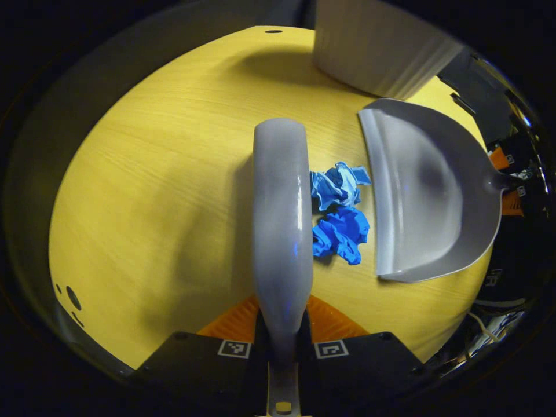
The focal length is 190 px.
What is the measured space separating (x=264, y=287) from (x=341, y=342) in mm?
56

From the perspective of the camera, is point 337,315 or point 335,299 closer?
point 337,315

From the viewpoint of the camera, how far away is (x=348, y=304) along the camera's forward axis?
5.79 inches

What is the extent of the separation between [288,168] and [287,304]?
0.305 feet

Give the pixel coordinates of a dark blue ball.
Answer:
(343, 231)

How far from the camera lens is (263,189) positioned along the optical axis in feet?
0.36

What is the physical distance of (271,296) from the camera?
0.315 feet

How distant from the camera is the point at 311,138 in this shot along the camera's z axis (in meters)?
0.17

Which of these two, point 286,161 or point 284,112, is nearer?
point 286,161

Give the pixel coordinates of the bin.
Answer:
[381, 46]

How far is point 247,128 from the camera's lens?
0.17 metres

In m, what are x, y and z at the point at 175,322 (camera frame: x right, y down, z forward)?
(-0.106, 0.131, 0.133)

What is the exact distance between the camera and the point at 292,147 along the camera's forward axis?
0.12m

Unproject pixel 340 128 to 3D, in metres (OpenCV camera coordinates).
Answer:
(0.067, -0.098, 0.176)

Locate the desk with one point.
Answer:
(156,191)

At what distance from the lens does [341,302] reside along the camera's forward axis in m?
0.15

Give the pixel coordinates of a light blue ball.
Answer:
[339, 185]

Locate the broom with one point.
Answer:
[281,220]

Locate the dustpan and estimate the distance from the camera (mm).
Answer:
(428, 191), 166 mm

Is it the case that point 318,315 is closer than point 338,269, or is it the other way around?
point 318,315

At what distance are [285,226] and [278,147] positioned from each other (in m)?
0.06

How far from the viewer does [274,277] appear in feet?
0.32
